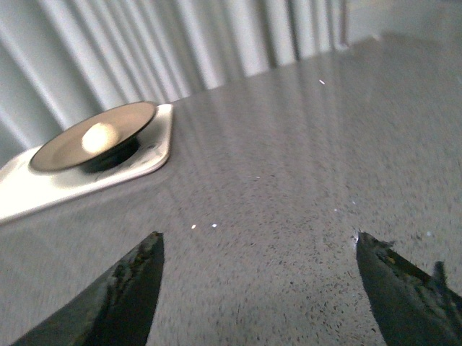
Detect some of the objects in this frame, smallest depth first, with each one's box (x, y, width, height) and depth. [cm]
- cream round object: [82, 123, 38, 31]; 45.4 cm
- brown bowl: [30, 102, 126, 70]; 49.3 cm
- white tray: [0, 105, 173, 119]; 50.4 cm

